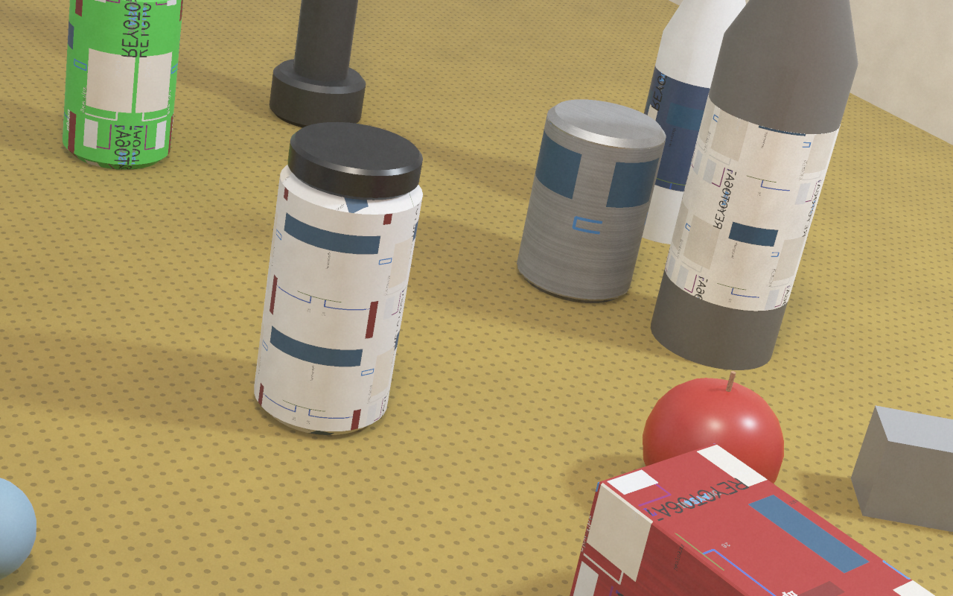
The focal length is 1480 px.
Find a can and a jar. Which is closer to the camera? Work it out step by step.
Can: at (590, 200), depth ~ 88.8 cm
Jar: at (337, 276), depth ~ 69.0 cm
Compare the depths: 69.0 < 88.8
Answer: jar
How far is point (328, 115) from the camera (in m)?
1.11
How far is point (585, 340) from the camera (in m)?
0.88
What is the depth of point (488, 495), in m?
0.71
